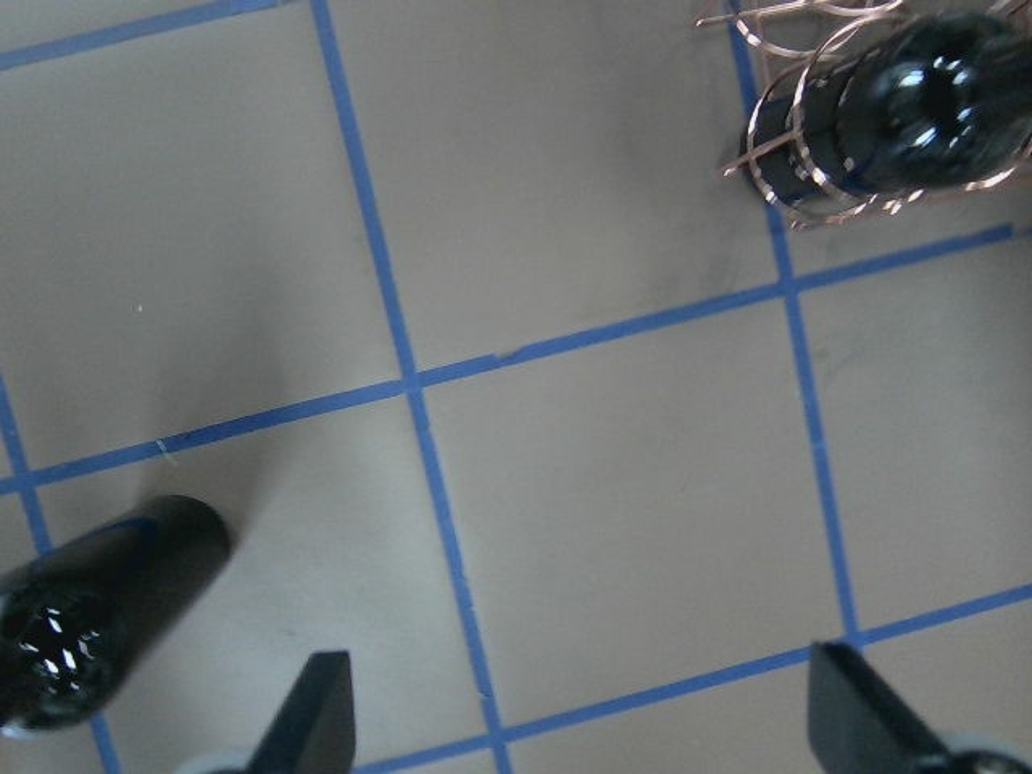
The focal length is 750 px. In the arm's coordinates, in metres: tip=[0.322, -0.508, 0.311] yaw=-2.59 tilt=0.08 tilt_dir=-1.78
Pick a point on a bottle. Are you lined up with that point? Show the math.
Bottle: pixel (84, 608)
Spot straight below the gripper: (511, 464)
Offset right in the picture ~ -0.186 m
Offset up in the picture ~ -0.035 m
Picture right, in the arm's axes = (cos(yaw), sin(yaw)) = (cos(-2.59), sin(-2.59)) = (-0.852, -0.524)
Picture up, in the arm's axes = (-sin(yaw), cos(yaw)) = (0.524, -0.852)
Move = offset right * picture right + offset up * picture up = -0.186 * (-0.852, -0.524) + (-0.035) * (0.524, -0.852) = (0.140, 0.127) m
New position = tip + move = (0.322, -0.508) + (0.140, 0.127) = (0.462, -0.381) m
Distance to move = sqrt(0.140**2 + 0.127**2) = 0.189 m
Lined up (within 0.02 m)? 0.189 >= 0.02, so no
